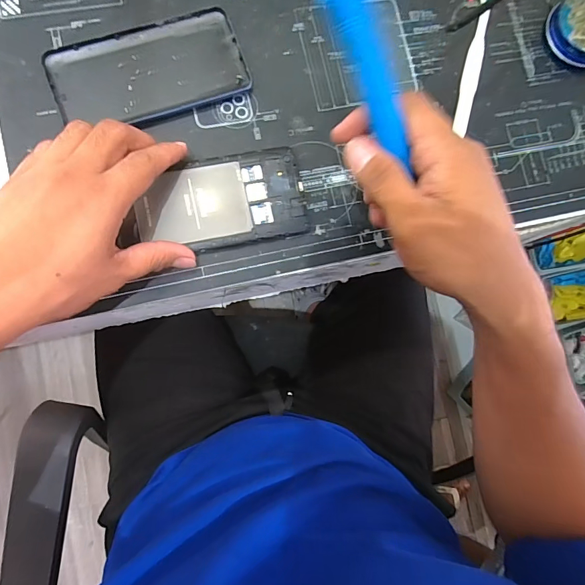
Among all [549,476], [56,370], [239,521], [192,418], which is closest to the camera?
[239,521]

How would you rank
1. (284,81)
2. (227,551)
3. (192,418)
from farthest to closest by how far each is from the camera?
(192,418)
(284,81)
(227,551)

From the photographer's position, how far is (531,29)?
369 millimetres

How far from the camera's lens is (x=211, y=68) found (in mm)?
314

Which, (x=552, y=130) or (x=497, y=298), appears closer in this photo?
(x=497, y=298)

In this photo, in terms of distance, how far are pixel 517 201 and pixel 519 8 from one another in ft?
0.583

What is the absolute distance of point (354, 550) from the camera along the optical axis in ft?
0.749

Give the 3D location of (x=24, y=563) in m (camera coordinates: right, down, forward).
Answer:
(-0.268, 0.270, 0.358)

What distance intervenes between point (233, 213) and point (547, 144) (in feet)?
0.928

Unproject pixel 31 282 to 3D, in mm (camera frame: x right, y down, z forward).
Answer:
(-138, -5, 196)

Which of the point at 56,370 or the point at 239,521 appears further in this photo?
the point at 56,370

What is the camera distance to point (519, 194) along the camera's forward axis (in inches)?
13.71

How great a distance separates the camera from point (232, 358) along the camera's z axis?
0.577 m

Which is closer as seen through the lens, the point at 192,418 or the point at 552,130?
the point at 552,130

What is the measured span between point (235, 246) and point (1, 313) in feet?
0.528

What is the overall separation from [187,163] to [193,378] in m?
0.271

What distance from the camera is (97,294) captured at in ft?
0.761

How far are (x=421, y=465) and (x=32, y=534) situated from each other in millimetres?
430

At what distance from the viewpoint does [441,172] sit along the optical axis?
22.0 cm

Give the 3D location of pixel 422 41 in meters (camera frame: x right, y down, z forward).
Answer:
(0.111, -0.216, 0.353)

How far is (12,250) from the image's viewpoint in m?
0.192

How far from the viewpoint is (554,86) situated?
1.211 feet
